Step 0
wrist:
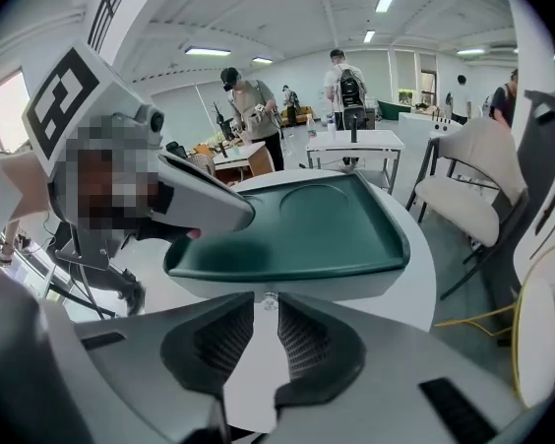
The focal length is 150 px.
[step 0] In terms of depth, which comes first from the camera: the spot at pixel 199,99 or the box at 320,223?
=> box at 320,223
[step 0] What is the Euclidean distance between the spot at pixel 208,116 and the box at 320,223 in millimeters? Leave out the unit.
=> 6018
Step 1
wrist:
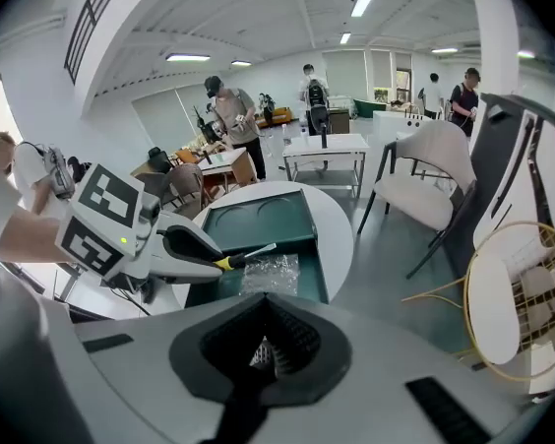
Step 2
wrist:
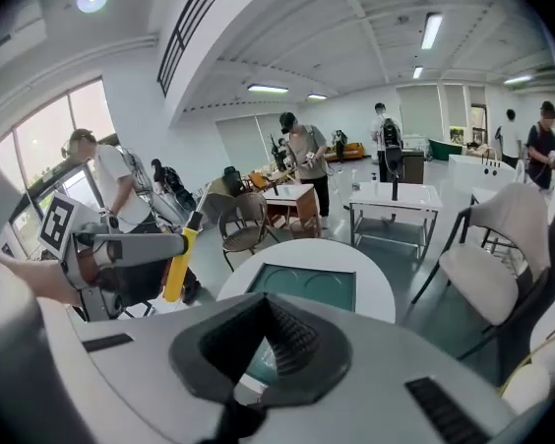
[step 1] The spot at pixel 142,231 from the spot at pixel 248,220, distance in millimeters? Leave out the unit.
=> 228
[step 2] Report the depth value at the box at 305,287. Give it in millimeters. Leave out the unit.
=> 333
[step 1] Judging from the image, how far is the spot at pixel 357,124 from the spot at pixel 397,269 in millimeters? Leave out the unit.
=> 4931
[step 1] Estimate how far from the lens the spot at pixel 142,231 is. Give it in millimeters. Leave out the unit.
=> 115
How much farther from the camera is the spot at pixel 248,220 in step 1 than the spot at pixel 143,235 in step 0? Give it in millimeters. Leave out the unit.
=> 215
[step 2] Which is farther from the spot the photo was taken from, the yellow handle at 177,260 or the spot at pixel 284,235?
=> spot at pixel 284,235
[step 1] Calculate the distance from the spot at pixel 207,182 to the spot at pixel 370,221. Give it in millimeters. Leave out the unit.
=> 1995
